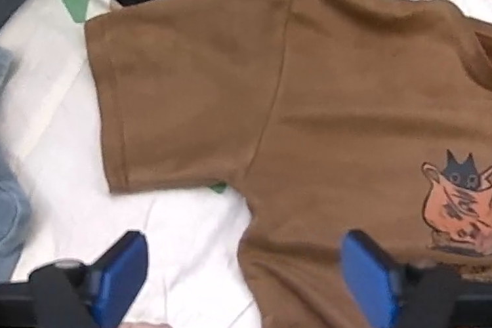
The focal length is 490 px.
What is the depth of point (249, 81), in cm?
41.9
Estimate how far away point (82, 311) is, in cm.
8.0
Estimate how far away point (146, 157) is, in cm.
38.3
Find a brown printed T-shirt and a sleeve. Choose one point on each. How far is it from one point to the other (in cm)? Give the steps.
Brown printed T-shirt: at (345, 106), depth ≈ 42.8 cm
Sleeve: at (188, 71), depth ≈ 41.5 cm
Gap across the image ≈ 14.0 cm
Depth gap = 42.8 - 41.5 = 1.3 cm
Distance = √(gap across the image² + depth gap²) = √(14.0² + 1.3²) = 14.1 cm
